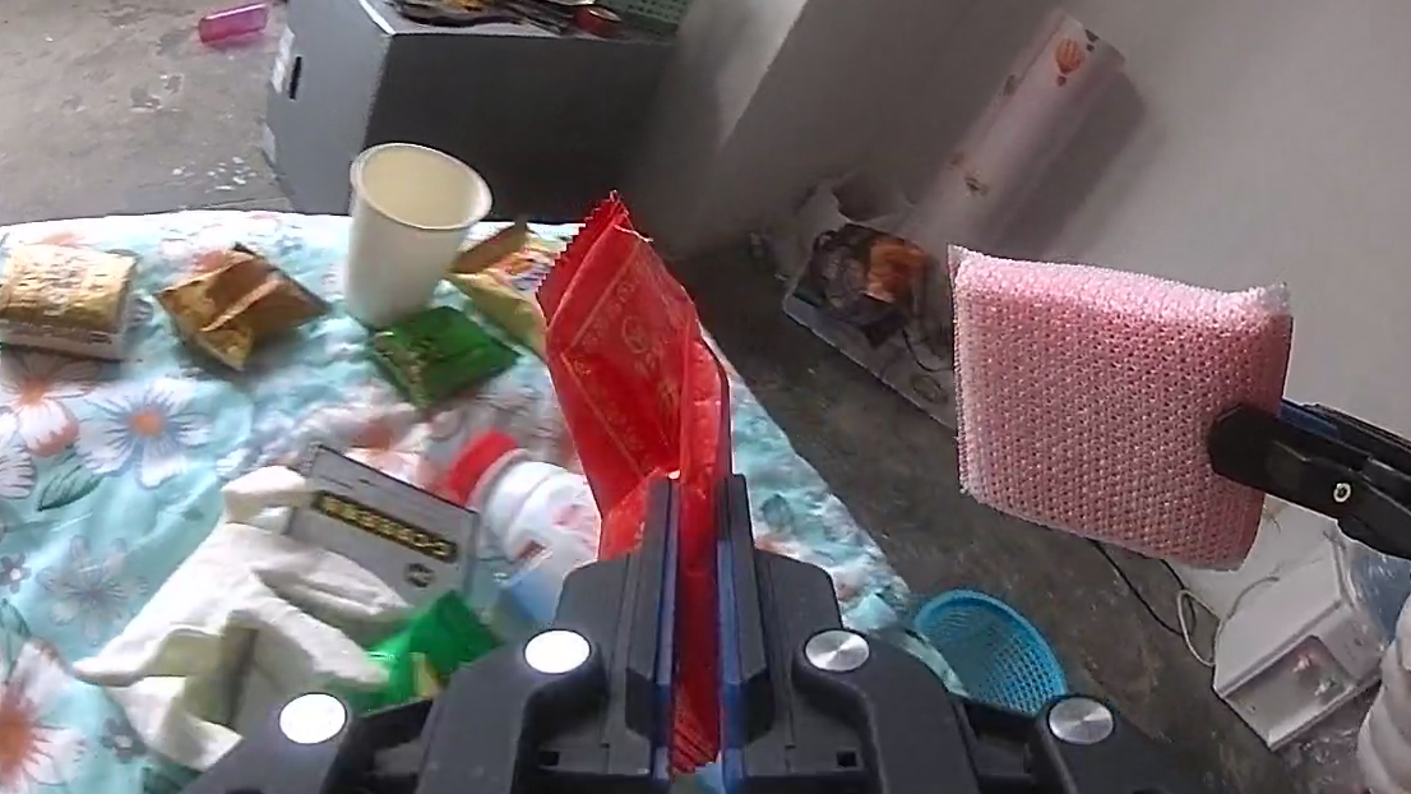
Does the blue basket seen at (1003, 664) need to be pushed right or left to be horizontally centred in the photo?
Left
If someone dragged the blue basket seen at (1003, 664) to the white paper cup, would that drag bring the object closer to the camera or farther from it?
Closer
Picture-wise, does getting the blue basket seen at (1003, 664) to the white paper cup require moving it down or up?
Up
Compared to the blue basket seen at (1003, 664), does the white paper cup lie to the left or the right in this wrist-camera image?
Left
